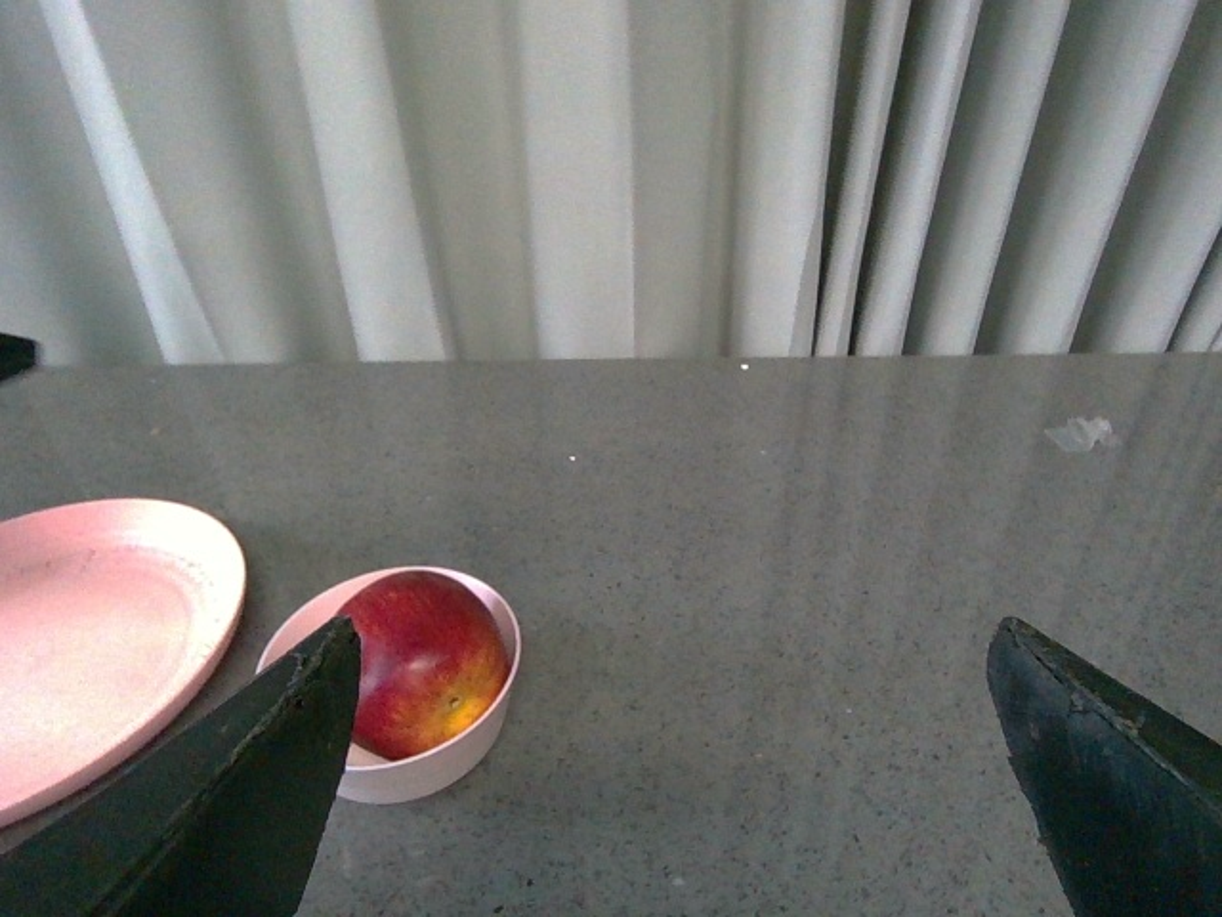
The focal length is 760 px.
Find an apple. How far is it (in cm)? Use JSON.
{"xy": [434, 660], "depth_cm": 31.7}
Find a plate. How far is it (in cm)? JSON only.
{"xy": [121, 591], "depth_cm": 44.5}
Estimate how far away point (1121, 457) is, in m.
0.56
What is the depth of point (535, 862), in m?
0.31
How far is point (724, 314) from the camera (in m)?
0.69
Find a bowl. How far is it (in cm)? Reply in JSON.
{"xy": [379, 782], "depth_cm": 31.8}
